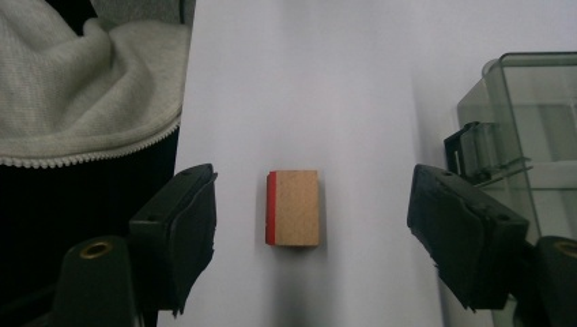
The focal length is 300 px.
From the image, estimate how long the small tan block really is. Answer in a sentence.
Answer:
Lengthwise, the small tan block comes in at around 1.4 inches.
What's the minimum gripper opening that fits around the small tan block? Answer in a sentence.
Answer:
The estimated width of the small tan block is 1.0 inches.
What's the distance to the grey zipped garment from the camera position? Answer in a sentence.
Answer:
In camera coordinates, the grey zipped garment has a depth of 7.6 inches.
